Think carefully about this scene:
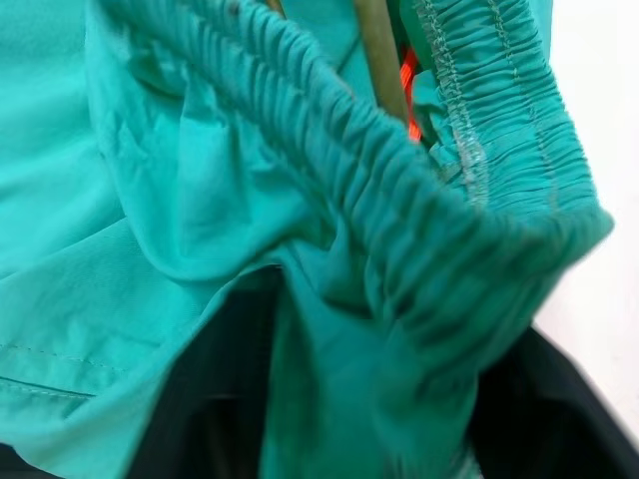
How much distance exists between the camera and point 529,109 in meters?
0.09

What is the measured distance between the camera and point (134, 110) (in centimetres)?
9.7

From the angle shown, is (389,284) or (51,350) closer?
(389,284)

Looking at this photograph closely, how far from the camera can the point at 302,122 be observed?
0.07 m

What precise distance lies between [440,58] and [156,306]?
0.10 metres

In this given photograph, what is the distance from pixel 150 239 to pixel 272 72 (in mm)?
48

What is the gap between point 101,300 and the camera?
98mm

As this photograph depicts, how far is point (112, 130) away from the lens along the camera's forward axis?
0.10 meters

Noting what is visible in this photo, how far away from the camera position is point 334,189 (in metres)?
0.07

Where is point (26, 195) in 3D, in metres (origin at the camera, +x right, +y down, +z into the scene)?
(-0.078, -0.012, 0.105)

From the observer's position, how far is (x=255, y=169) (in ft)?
0.29

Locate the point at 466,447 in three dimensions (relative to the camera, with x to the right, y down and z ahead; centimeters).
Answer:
(2.5, 3.4, 6.5)

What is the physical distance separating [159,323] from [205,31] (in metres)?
0.07

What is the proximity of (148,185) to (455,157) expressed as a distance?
0.244 feet

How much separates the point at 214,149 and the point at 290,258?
30 mm

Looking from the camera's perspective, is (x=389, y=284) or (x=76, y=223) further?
(x=76, y=223)

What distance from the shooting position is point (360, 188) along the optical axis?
68mm

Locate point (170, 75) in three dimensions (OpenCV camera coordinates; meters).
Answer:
(-0.034, -0.039, 0.091)

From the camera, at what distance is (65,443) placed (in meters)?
0.09

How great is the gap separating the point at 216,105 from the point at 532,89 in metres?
0.07
